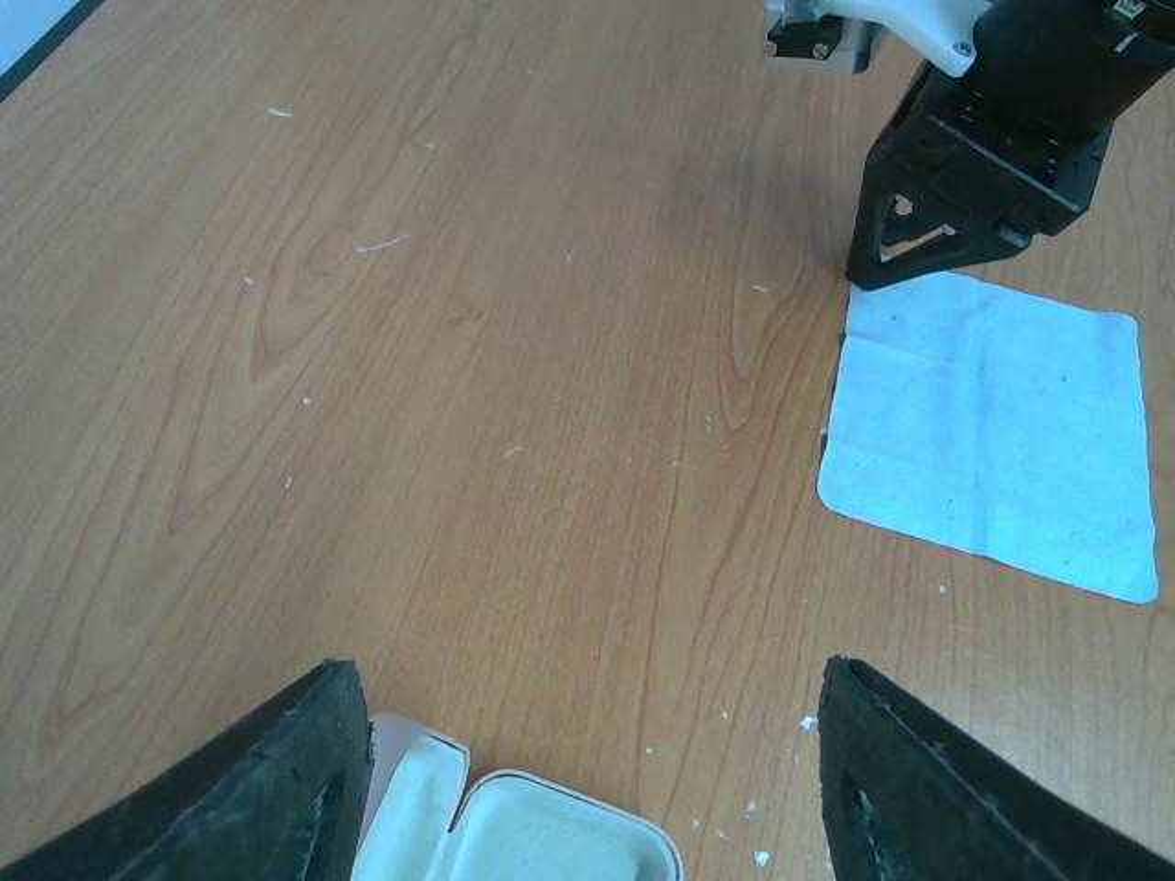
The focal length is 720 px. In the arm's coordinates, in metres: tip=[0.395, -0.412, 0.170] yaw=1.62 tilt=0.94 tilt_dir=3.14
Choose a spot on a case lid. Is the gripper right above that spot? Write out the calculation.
Case lid: at (520, 826)
Spot straight below the gripper: (558, 782)
Error right in the picture ≈ -0.012 m
Error up in the picture ≈ -0.011 m
Picture right, in the arm's axes = (cos(yaw), sin(yaw)) = (cos(1.62), sin(1.62)) = (-0.049, 0.999)
Picture up, in the arm's axes = (-sin(yaw), cos(yaw)) = (-0.999, -0.049)
Move = error right × picture right + error up × picture up = -0.012 × (-0.049, 0.999) + (-0.011) × (-0.999, -0.049) = (0.012, -0.011) m
New position = tip + move = (0.395, -0.412) + (0.012, -0.011) = (0.407, -0.423) m
Distance to move = √(0.012² + (-0.011)²) = 0.016 m
Lined up (within 0.02 m)? 0.016 < 0.02, so yes
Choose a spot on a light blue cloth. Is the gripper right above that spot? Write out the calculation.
Light blue cloth: at (988, 421)
Spot straight below the gripper: (558, 782)
Error right in the picture ≈ 0.181 m
Error up in the picture ≈ 0.142 m
Picture right, in the arm's axes = (cos(yaw), sin(yaw)) = (cos(1.62), sin(1.62)) = (-0.049, 0.999)
Picture up, in the arm's axes = (-sin(yaw), cos(yaw)) = (-0.999, -0.049)
Move = error right × picture right + error up × picture up = 0.181 × (-0.049, 0.999) + 0.142 × (-0.999, -0.049) = (-0.151, 0.174) m
New position = tip + move = (0.395, -0.412) + (-0.151, 0.174) = (0.244, -0.238) m
Distance to move = √((-0.151)² + 0.174²) = 0.230 m
Lined up (within 0.02 m)? 0.230 ≥ 0.02, so no
